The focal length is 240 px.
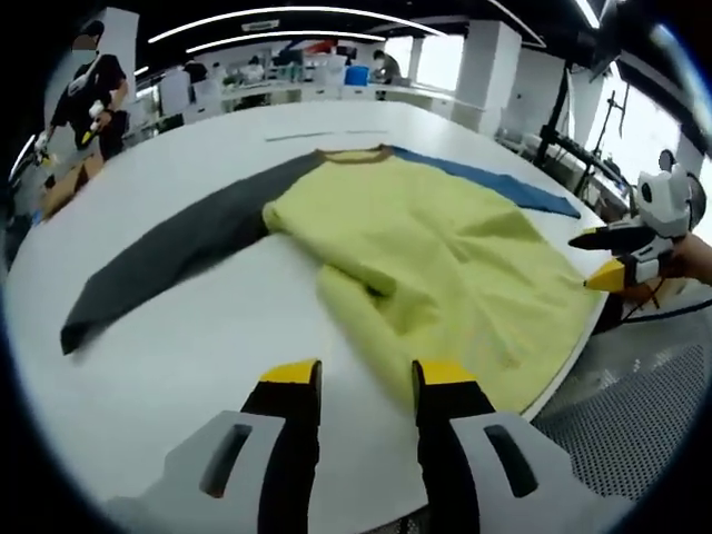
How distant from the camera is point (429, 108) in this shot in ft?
7.720

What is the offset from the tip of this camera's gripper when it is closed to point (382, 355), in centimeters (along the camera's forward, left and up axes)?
(1.7, -1.3, -0.7)

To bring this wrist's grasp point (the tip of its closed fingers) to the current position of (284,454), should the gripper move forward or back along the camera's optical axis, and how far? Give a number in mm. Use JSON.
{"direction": "back", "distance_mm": 75}

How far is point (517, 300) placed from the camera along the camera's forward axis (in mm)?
188

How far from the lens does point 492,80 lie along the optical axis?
7.832 feet

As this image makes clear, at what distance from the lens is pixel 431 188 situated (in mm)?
306

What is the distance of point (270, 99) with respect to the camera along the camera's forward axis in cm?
363.0

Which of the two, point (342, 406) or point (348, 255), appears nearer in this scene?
point (342, 406)

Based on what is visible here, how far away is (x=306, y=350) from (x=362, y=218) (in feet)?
0.480

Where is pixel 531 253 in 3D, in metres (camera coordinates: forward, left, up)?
(0.239, -0.203, 0.013)

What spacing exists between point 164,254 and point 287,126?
1.560 feet

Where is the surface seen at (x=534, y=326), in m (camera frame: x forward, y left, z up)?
(0.168, -0.152, -0.056)

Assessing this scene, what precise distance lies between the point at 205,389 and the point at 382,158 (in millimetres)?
379

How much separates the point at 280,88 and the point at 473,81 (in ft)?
9.712

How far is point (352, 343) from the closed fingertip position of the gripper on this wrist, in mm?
29

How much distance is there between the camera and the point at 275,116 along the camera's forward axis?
60.8cm

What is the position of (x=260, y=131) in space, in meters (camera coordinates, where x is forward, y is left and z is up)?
(0.476, 0.258, 0.325)

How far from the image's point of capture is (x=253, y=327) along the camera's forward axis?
0.503 ft

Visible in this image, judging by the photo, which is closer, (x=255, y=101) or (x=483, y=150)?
(x=483, y=150)

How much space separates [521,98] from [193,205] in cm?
483.6

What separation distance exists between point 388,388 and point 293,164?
32.5cm

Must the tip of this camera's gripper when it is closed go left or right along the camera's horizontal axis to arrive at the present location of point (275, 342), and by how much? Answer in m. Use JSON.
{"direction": "left", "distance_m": 0.060}

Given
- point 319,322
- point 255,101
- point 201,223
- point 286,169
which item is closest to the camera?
point 319,322

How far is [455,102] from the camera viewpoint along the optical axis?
2.397 m

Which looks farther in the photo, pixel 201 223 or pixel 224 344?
pixel 201 223

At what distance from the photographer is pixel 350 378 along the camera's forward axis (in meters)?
0.137

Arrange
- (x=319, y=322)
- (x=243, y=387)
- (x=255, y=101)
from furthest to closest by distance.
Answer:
1. (x=255, y=101)
2. (x=319, y=322)
3. (x=243, y=387)
